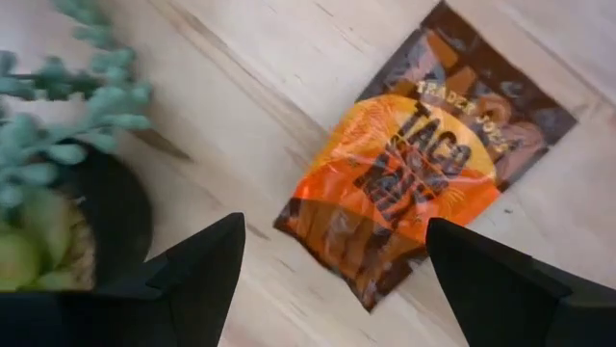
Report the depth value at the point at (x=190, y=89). 0.161 m
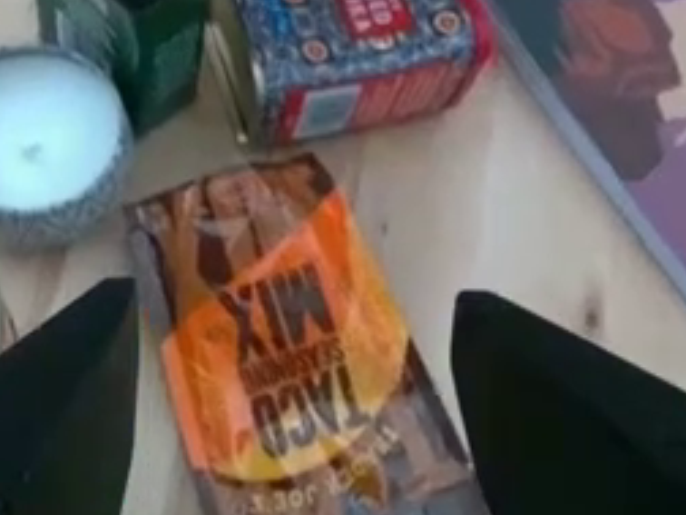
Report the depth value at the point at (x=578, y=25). 0.336 m
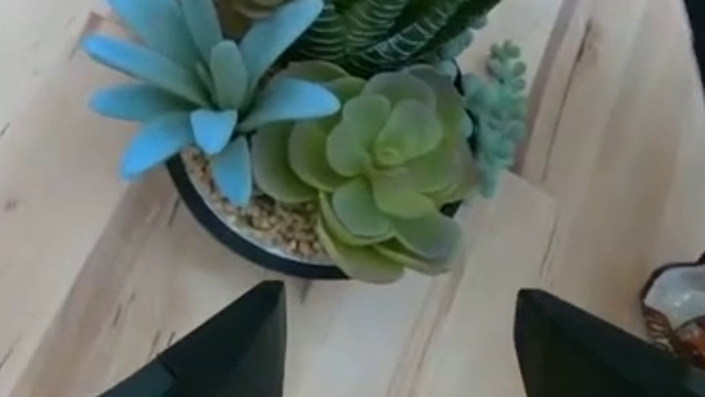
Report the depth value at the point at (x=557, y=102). 0.289 m
